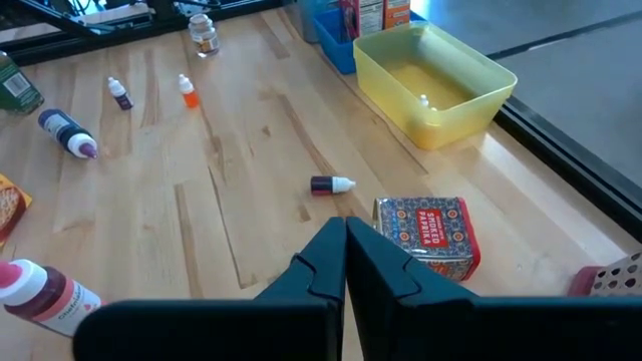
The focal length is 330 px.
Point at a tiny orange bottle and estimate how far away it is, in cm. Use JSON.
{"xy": [191, 96], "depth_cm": 47.1}
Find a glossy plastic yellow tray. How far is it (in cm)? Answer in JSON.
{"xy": [415, 63], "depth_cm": 50.5}
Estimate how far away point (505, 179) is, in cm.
36.2
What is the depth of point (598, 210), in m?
0.331
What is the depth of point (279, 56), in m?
0.555
